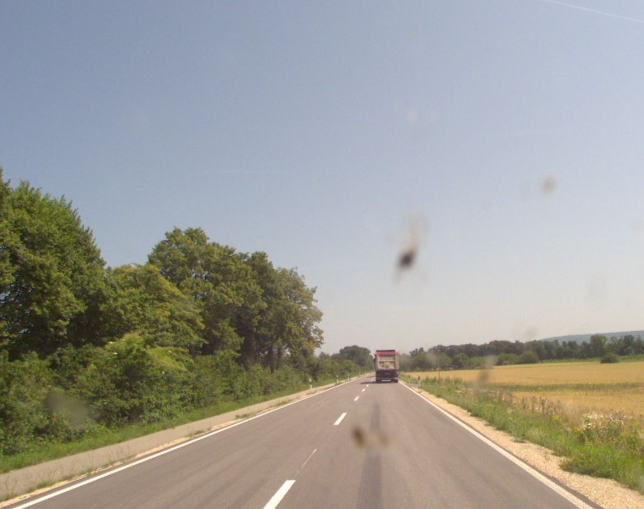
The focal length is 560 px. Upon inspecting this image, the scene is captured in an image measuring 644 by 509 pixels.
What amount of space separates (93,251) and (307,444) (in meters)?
20.0

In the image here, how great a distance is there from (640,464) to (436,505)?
3751 millimetres

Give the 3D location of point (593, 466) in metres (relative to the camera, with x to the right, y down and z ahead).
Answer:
(4.01, 3.03, 7.45)

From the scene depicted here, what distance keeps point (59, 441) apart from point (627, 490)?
14.6 m

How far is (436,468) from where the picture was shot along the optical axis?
310 inches

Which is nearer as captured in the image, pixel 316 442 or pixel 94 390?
pixel 316 442

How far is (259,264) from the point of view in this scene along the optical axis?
2173 inches

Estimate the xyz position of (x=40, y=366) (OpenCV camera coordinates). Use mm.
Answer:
(-8583, 3477, 17657)

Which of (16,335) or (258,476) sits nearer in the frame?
(258,476)

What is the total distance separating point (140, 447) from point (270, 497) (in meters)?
9.34

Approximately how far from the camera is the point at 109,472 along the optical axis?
9575 mm

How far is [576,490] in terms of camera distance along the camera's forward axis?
6.03 metres

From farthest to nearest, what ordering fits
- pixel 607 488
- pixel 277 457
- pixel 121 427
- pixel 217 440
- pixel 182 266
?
pixel 182 266, pixel 121 427, pixel 217 440, pixel 277 457, pixel 607 488

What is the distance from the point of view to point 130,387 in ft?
68.8

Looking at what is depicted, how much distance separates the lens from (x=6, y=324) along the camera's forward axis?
22294 millimetres

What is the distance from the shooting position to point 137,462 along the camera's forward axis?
10.3m

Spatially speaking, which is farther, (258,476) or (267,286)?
(267,286)

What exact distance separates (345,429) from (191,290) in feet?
91.8

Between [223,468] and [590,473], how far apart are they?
228 inches

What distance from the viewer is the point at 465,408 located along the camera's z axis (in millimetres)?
20810

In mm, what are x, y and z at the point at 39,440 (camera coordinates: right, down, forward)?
(-7713, 5056, 15360)

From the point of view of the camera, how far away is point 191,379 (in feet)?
88.6

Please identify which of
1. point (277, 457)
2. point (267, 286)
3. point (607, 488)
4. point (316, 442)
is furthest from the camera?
point (267, 286)
